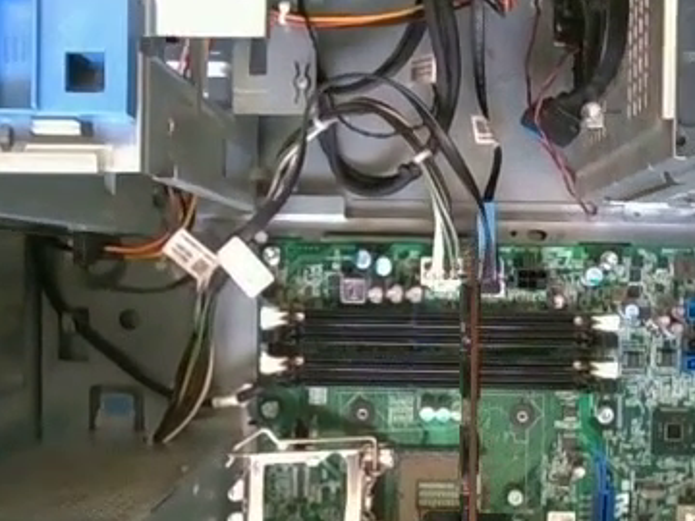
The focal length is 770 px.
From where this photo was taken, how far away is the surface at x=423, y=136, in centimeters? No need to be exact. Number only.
36

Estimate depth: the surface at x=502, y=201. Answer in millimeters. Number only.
364

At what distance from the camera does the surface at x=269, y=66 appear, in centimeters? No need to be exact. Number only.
32

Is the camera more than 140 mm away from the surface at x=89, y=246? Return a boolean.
true

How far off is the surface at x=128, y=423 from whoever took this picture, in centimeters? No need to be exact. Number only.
37

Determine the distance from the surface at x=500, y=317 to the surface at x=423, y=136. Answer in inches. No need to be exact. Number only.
4

